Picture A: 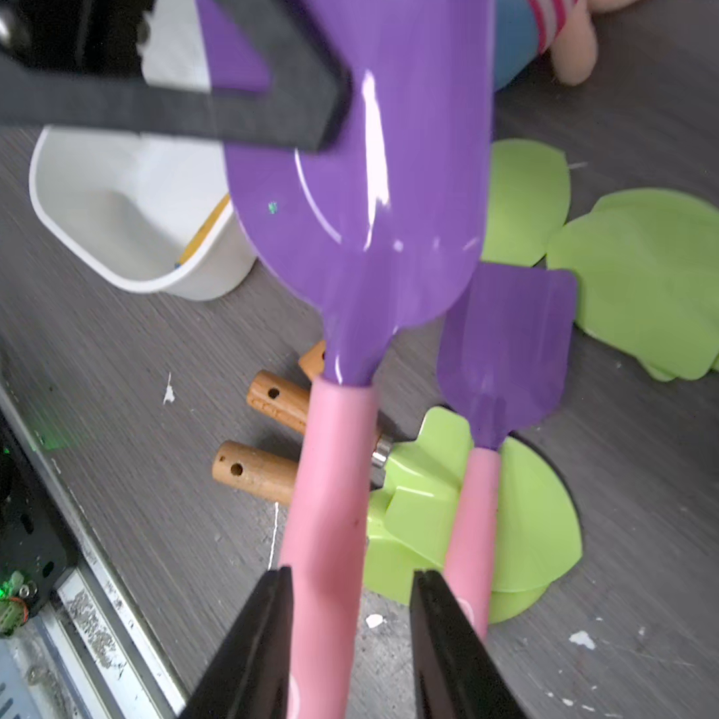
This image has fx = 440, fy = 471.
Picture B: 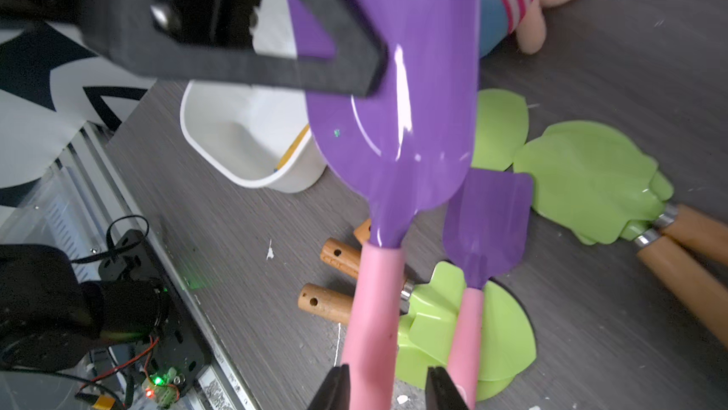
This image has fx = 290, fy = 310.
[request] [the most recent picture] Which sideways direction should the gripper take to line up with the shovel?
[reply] Right.
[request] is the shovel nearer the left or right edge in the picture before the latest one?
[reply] Right.
